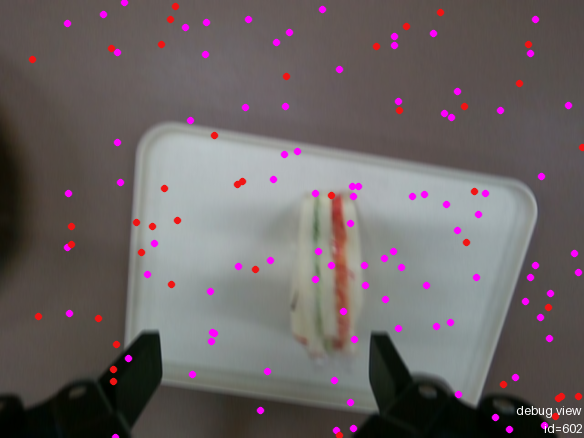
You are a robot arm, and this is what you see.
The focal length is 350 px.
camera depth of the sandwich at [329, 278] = 33.2 centimetres
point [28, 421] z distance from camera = 9.9 centimetres
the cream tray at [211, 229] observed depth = 34.9 centimetres
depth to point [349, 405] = 39.2 centimetres
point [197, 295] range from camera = 36.3 centimetres
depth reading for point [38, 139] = 33.1 centimetres
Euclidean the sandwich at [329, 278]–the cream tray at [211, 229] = 12.4 centimetres
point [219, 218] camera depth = 34.6 centimetres
